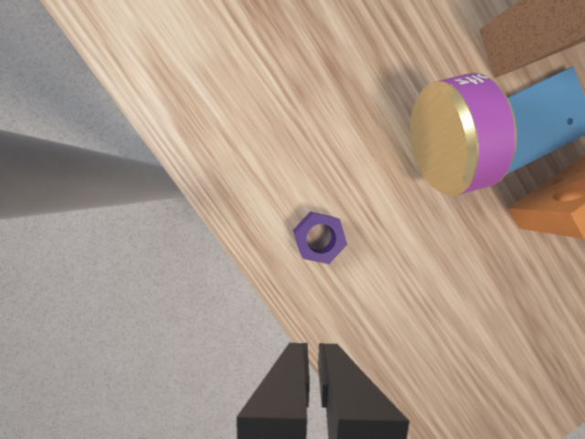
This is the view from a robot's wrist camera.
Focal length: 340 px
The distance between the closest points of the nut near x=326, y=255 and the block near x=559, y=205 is 15.6 cm.
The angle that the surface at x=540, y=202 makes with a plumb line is 0 degrees.
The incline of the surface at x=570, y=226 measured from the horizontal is 89 degrees.
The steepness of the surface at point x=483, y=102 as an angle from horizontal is 23 degrees.
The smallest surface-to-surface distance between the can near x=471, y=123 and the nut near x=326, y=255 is 7.9 cm.
